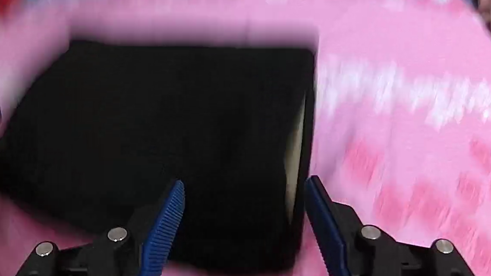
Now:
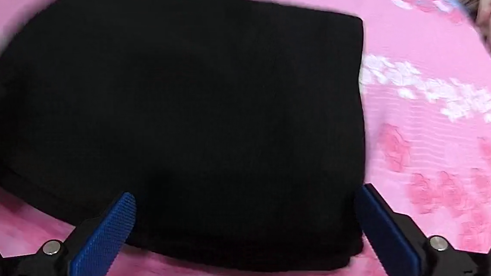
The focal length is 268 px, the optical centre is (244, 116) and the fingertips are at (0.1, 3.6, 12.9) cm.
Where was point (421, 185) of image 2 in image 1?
[394, 194]
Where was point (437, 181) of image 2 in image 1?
[413, 189]
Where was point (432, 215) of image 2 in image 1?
[405, 225]
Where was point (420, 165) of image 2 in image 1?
[395, 173]
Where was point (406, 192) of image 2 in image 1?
[376, 202]
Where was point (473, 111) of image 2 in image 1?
[466, 108]
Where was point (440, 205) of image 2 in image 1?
[415, 215]
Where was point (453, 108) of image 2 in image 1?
[442, 107]
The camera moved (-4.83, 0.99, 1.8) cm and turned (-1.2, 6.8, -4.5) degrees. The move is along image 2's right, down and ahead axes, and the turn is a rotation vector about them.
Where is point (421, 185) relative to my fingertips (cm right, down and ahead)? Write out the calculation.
Match in image 1: (394, 194)
Lens distortion: too large to triangulate
Depth: about 16.5 cm
Right of the camera: about 13.3 cm
Down from the camera: about 5.2 cm
From the fingertips = (right, down, depth) - fingertips = (13.3, 5.2, 16.5) - (0.1, 3.6, 12.9) = (13.2, 1.6, 3.6) cm
If I closed now, would that point be between the fingertips? no
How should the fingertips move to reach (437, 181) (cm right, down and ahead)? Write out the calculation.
Match in image 1: (413, 189)
Lens distortion: too large to triangulate
Depth: about 16.6 cm
Right of the camera: about 15.1 cm
Down from the camera: about 5.1 cm
From the fingertips = (right, down, depth) - fingertips = (15.1, 5.1, 16.6) - (0.1, 3.6, 12.9) = (15.0, 1.5, 3.7) cm
If I closed now, would that point be between the fingertips? no
